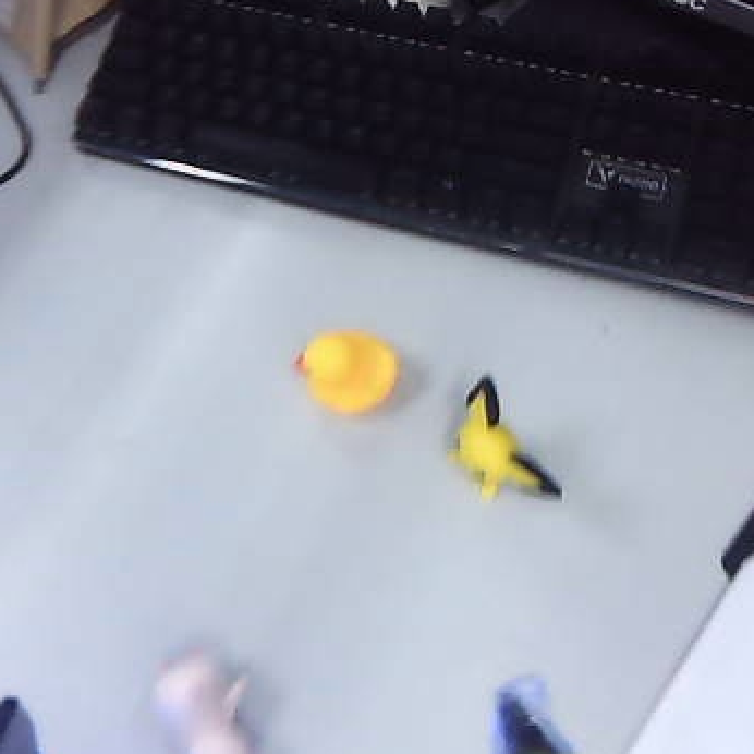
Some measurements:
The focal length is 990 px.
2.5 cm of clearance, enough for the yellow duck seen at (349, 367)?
No.
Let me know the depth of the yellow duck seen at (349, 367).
About 51.1 cm.
